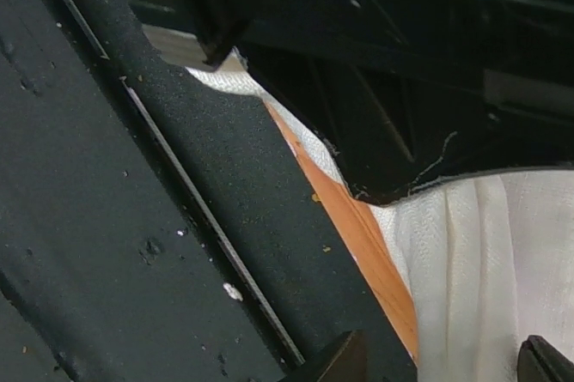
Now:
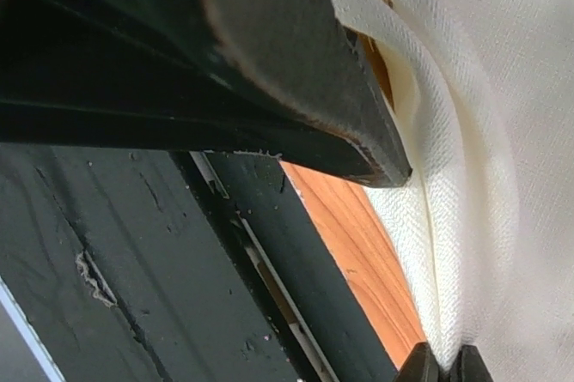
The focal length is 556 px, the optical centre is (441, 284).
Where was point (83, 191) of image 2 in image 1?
out of view
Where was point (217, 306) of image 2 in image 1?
[104, 194]
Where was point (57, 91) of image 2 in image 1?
moved
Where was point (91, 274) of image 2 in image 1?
out of view
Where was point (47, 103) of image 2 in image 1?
moved
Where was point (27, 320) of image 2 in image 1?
out of view
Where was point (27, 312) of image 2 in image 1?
out of view
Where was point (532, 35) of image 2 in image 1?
out of view
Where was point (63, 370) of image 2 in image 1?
out of view
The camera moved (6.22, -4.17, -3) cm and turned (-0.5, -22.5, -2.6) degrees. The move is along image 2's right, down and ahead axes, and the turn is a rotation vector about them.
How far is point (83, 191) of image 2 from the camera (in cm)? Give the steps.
In image 1: out of view, so can't triangulate
Estimated depth ≈ 23.2 cm
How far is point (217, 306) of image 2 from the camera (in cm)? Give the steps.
In image 1: (104, 194)
Lens distortion: small
Corrected for the turn = (104, 194) rotated by (0.5, 22.5, 2.6) degrees = (359, 193)
Shift in x = 359 - 217 = 142 px
Pixels from centre = 359 - 441 = -82 px
Depth = (focal length * move right - pixels from centre * move ahead) / shift = (556 * 6.22 - (-82) * (-3)) / 142 = (3458.32 - 246) / 142 = 3212.32 / 142 = 22.6 cm
